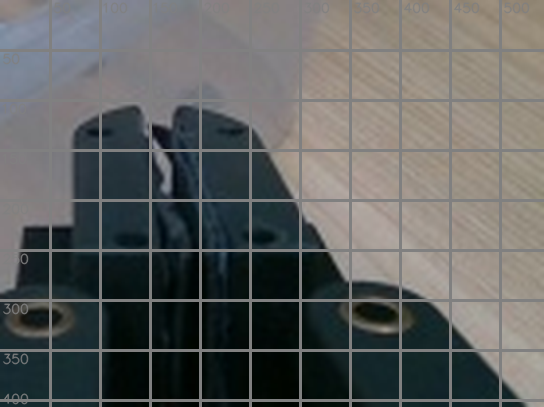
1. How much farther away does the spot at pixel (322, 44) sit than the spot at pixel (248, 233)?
19.8 cm
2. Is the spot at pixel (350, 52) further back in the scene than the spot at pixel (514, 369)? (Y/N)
Y
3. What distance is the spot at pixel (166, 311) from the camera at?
8.3 cm
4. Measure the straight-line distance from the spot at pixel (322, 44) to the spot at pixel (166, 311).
21.0 cm
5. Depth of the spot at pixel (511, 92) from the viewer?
27.9 cm
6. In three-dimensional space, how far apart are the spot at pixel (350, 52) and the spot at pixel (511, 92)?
4.9 cm
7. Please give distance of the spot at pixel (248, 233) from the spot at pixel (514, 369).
16.0 cm
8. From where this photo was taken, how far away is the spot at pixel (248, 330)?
8.1 cm
